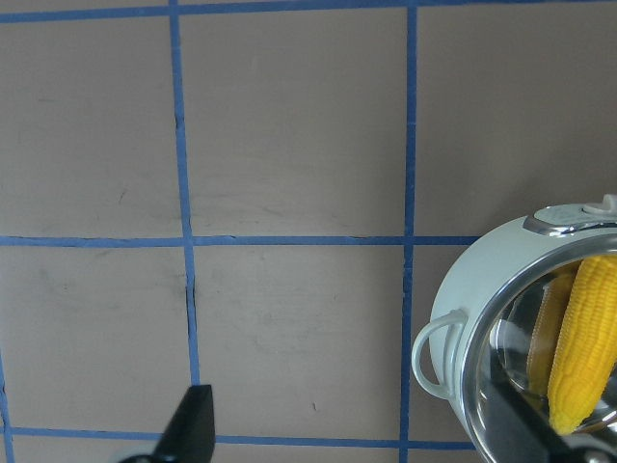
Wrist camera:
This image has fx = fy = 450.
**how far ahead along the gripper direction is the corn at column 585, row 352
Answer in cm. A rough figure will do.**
22 centimetres.

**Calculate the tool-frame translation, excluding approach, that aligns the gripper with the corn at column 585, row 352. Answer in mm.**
Right: 227 millimetres / down: 70 millimetres.

